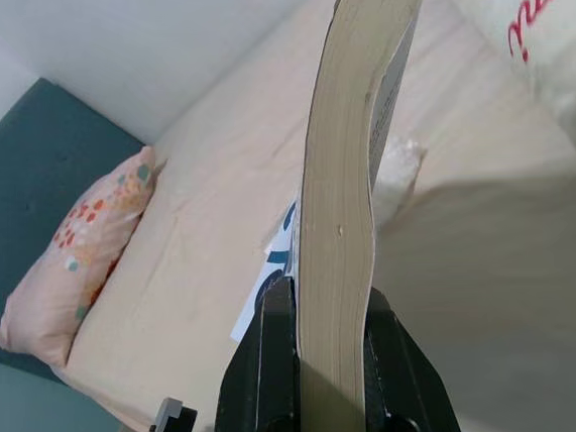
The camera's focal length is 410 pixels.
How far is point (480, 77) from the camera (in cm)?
33.1
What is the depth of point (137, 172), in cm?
121.4
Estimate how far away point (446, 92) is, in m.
0.357
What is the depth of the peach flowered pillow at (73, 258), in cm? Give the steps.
True span ≈ 62.0 cm
Edges: (25, 353), (123, 162)
Span in the image = sqrt((123 - 25)^2 + (353 - 162)^2) = 215 px
Distance = focal length * true span / span in the image = 410 * 62.0 / 215 = 118.2 cm
